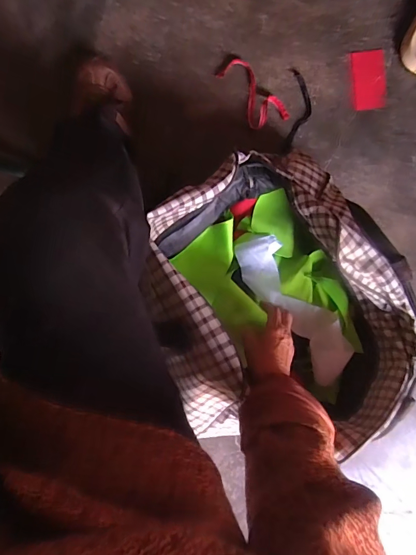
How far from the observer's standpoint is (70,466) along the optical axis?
0.276m

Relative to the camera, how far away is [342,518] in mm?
295

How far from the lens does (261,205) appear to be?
682 millimetres

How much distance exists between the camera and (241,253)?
0.646m

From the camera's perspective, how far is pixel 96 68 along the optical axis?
61.8 centimetres

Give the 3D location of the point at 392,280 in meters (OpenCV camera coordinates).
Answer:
(0.255, 0.005, 0.545)

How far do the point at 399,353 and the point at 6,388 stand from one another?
529 millimetres

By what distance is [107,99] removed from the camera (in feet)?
2.019

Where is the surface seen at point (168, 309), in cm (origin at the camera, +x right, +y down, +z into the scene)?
(-5.2, 4.1, 51.3)

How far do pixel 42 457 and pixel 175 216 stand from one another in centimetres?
36.4

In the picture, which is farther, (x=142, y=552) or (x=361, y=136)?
(x=361, y=136)

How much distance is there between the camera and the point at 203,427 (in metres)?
0.583

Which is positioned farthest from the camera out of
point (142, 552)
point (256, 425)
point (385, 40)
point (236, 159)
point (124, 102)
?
point (385, 40)

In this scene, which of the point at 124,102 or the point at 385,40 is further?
the point at 385,40

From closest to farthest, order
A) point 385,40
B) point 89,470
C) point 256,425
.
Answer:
point 89,470
point 256,425
point 385,40

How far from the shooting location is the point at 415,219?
74.6 cm

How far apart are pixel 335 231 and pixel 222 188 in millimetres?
162

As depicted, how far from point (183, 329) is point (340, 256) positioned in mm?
233

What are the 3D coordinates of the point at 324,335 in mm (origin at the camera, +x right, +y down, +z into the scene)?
(188, 93, 637)

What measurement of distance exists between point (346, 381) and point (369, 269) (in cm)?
21.3

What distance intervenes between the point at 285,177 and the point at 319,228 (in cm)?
8.9

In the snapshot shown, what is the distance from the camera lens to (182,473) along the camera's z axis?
30.6cm

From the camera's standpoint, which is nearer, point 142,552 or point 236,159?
point 142,552
